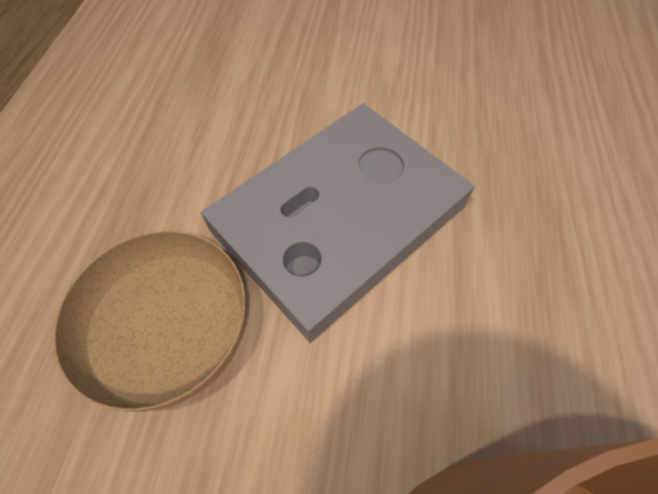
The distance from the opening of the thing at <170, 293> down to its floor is 2.6 centimeters.
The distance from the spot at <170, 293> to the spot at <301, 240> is 10.5 centimeters.
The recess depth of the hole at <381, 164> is 0.4 centimeters.
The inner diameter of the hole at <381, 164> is 3.7 centimeters.
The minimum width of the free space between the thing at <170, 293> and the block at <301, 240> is 0.7 centimeters.
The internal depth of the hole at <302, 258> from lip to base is 2.2 centimeters.
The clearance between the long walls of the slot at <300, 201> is 1.4 centimeters.
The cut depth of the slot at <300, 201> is 1.9 centimeters.
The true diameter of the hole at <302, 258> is 2.8 centimeters.
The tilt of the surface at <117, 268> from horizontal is 70°.
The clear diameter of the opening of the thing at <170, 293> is 11.9 centimeters.
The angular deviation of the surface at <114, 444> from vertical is 90°.
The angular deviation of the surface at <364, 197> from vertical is 90°.
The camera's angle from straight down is 29°.
